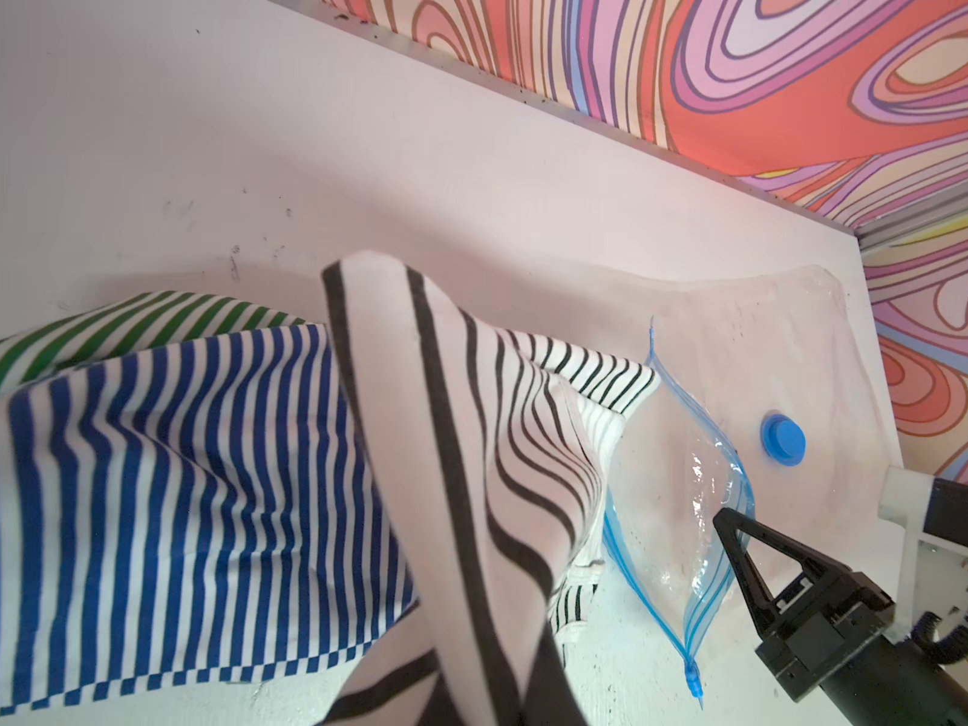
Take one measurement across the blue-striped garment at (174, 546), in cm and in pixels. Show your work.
True size: about 14.1 cm
Endpoints: (145, 350), (195, 682)
Size in pixels = sqrt((195 - 145)^2 + (682 - 350)^2) = 336 px
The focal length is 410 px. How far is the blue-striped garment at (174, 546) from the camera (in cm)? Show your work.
Distance from the camera = focal length * true size / size in pixels = 410 * 14.1 / 336 = 17.2 cm
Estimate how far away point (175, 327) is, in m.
0.203
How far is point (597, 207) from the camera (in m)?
0.414
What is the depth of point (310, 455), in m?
0.214
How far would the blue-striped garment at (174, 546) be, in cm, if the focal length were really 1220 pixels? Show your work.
Distance from the camera = focal length * true size / size in pixels = 1220 * 14.1 / 336 = 51.2 cm
